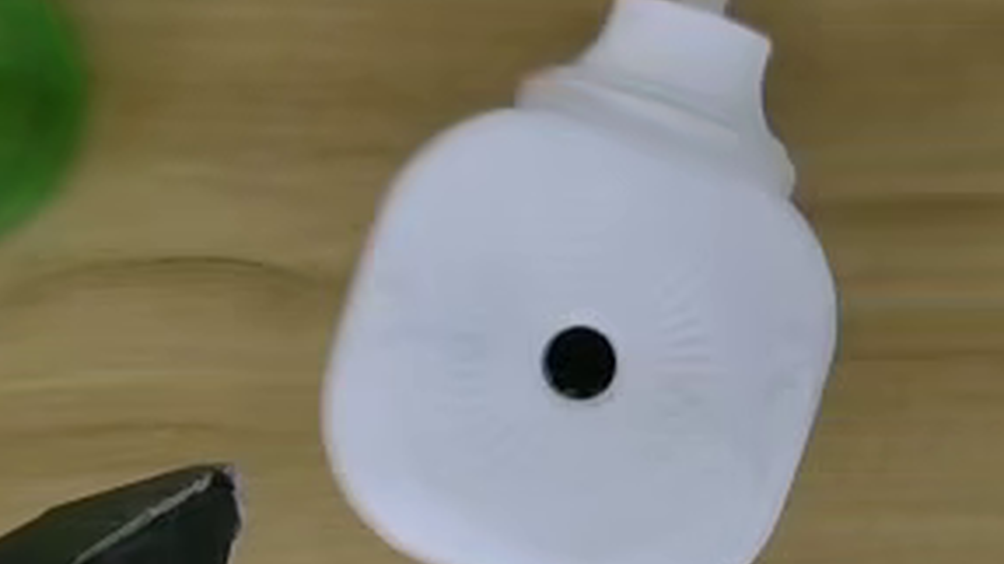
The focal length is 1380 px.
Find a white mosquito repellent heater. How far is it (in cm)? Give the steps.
Location: (585, 334)
Opposite edges: (403, 172), (835, 325)
Span in pixels = sqrt((835 - 403)^2 + (325 - 172)^2) = 458 px
Physical span ≈ 5.3 cm
Depth = focal length * physical span / span in pixels = 1380 * 5.3 / 458 = 16.0 cm
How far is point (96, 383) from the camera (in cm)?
20.2
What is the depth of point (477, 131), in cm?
15.7
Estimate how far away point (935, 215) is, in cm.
20.4
